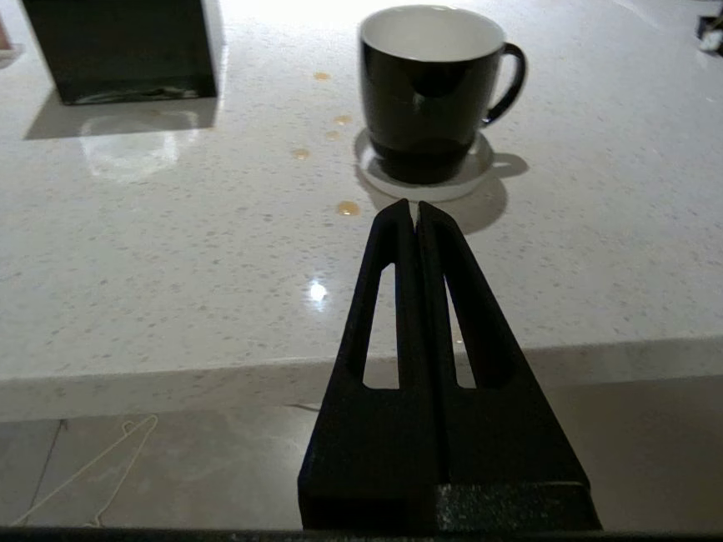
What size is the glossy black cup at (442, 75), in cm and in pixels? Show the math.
Real size ≈ 12.1 cm
Endpoints: (441, 7), (445, 179)
Size in pixels = sqrt((445 - 441)^2 + (179 - 7)^2) = 172 px
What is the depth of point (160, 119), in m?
0.456
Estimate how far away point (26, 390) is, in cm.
27.2
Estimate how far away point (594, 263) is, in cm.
33.4
